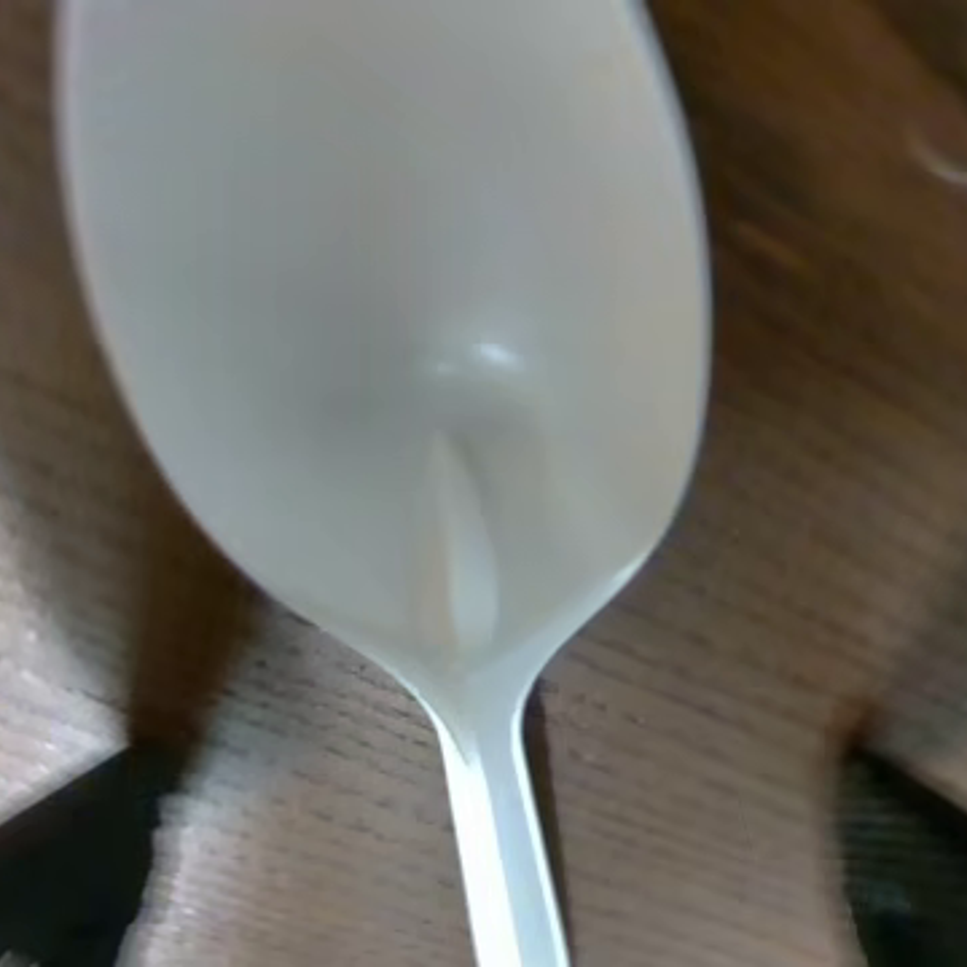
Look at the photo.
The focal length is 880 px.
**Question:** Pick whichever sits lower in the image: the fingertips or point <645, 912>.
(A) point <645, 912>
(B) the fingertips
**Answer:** A

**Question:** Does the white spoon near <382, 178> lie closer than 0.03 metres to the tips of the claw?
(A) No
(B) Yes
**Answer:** A

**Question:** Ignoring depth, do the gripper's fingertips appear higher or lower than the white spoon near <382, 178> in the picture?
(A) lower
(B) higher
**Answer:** A

